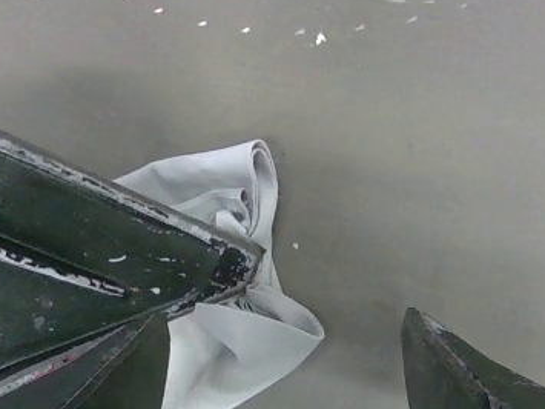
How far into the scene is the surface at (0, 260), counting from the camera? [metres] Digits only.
0.125
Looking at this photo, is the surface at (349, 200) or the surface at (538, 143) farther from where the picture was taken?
surface at (349, 200)
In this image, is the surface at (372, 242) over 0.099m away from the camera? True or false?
true
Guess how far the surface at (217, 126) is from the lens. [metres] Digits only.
0.174
